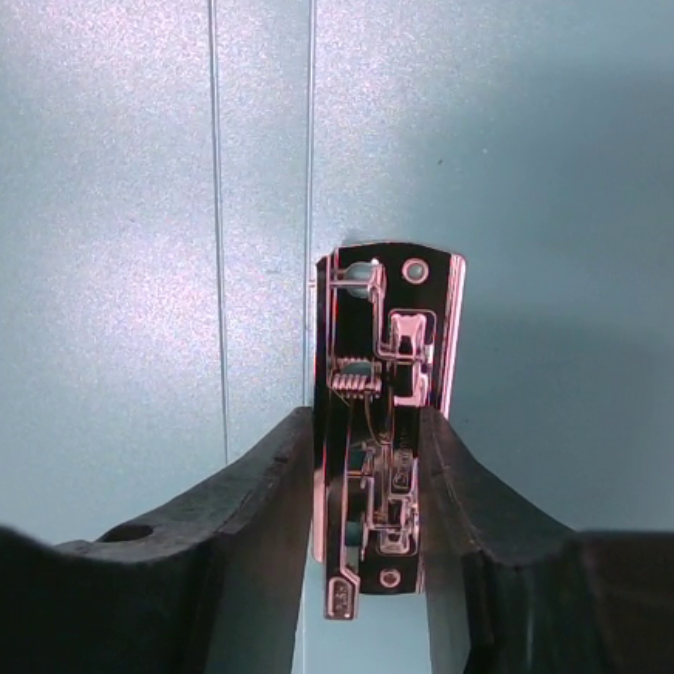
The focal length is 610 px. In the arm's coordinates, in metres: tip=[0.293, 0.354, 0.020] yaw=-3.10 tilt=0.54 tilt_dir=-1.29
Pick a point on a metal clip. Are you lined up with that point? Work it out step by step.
Metal clip: at (384, 368)
Where the gripper would land: (365, 424)
Error right in the image ≈ 0.006 m
Error up in the image ≈ 0.018 m
Image right, in the arm's axes = (cos(yaw), sin(yaw)) = (cos(-3.10), sin(-3.10)) = (-0.999, -0.042)
Image up, in the arm's axes = (-sin(yaw), cos(yaw)) = (0.042, -0.999)
Move = error right × image right + error up × image up = 0.006 × (-0.999, -0.042) + 0.018 × (0.042, -0.999) = (-0.005, -0.018) m
Target = tip + move = (0.293, 0.354) + (-0.005, -0.018) = (0.288, 0.336) m
Length of the move = √((-0.005)² + (-0.018)²) = 0.019 m
Lined up (within 0.02 m)? 0.019 < 0.02, so yes
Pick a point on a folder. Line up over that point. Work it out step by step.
Folder: at (623, 214)
Where the gripper would land: (365, 424)
Error right in the image ≈ 0.056 m
Error up in the image ≈ 0.051 m
Image right, in the arm's axes = (cos(yaw), sin(yaw)) = (cos(-3.10), sin(-3.10)) = (-0.999, -0.042)
Image up, in the arm's axes = (-sin(yaw), cos(yaw)) = (0.042, -0.999)
Move = error right × image right + error up × image up = 0.056 × (-0.999, -0.042) + 0.051 × (0.042, -0.999) = (-0.054, -0.053) m
Target = tip + move = (0.293, 0.354) + (-0.054, -0.053) = (0.239, 0.301) m
Length of the move = √((-0.054)² + (-0.053)²) = 0.076 m
Lined up already (within 0.02 m)? 0.076 ≥ 0.02, so no
